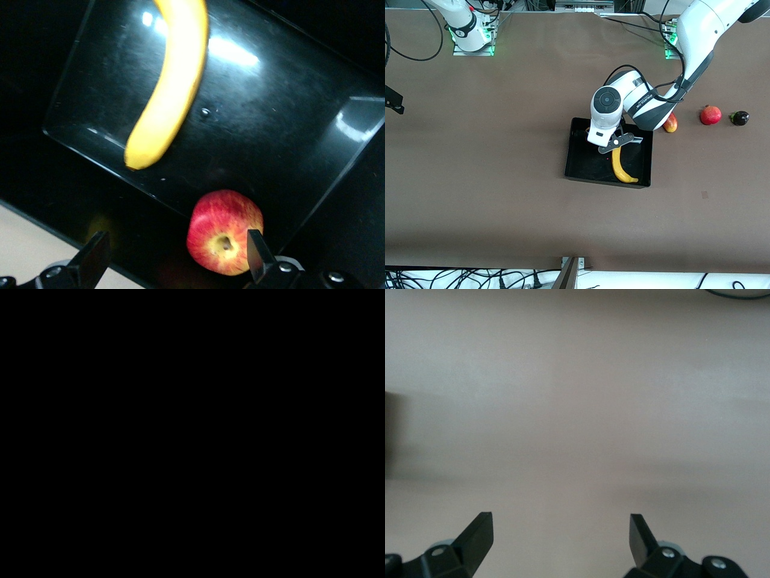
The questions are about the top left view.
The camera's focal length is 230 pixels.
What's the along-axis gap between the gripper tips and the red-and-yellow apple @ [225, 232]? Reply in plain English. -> Roughly 1 in.
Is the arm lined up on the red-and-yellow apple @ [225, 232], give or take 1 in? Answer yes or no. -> No.
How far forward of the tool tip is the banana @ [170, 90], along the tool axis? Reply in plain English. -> 2 in or so.
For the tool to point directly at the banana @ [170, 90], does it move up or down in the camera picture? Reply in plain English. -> It's up.
